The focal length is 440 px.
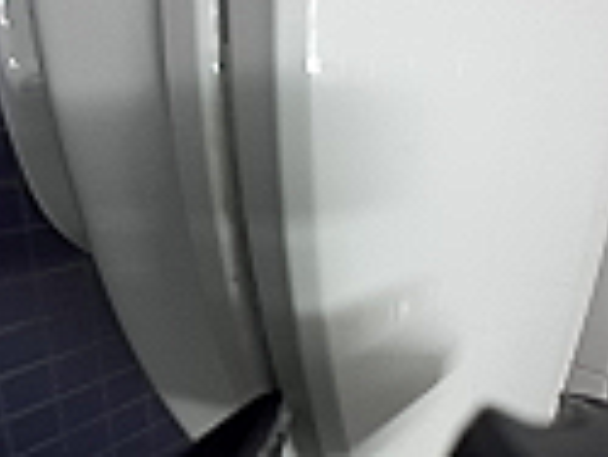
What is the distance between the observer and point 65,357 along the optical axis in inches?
20.37

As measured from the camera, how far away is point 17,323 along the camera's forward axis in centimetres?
47.8

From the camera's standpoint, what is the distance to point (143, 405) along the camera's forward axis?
1.959 ft

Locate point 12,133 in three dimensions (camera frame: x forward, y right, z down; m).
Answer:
(0.439, -0.276, -0.090)

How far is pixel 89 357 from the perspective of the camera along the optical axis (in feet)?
1.762

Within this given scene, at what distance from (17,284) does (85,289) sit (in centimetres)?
6.7

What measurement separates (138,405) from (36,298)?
0.667 ft

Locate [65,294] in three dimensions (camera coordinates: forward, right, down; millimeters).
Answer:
(507, -264, 74)

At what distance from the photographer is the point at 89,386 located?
0.543m

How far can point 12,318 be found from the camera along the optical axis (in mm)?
475

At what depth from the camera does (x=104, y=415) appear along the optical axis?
56.2cm

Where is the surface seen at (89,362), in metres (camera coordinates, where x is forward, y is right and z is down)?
(0.538, -0.254, 0.161)

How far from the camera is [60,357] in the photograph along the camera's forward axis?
0.514m

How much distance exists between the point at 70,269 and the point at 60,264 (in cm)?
1.2

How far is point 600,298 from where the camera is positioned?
0.391 metres
